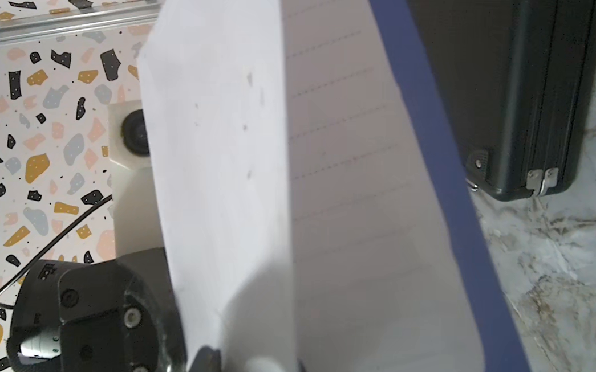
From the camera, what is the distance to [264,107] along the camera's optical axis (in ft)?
0.224

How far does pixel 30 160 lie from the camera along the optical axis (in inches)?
27.71

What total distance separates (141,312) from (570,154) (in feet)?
1.019

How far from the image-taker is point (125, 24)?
702mm

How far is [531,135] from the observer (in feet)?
0.969

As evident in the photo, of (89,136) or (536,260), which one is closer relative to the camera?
(536,260)

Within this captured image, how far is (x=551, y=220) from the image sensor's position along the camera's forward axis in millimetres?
355

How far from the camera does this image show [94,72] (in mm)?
705

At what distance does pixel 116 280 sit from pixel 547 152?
0.982 ft

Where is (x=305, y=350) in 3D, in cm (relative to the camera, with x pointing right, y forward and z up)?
(0.1, 9.1, -3.4)

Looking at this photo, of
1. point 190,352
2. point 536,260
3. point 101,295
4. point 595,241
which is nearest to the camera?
point 190,352

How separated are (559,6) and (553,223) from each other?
17.1 cm

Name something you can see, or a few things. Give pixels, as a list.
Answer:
- lined letter paper [372, 193]

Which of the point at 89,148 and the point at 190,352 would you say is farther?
the point at 89,148

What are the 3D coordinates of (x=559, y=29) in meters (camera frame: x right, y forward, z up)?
(0.167, 0.265, 0.096)

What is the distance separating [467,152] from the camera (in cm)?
34.0

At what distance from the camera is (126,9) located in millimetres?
680

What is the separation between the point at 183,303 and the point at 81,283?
0.269 ft
